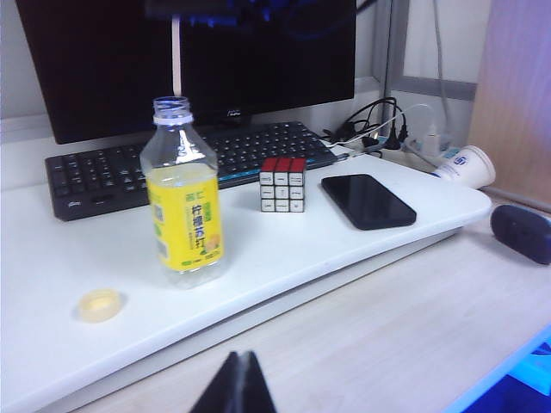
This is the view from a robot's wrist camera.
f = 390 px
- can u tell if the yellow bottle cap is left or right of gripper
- Left.
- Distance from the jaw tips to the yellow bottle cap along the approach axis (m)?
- ~0.187 m.
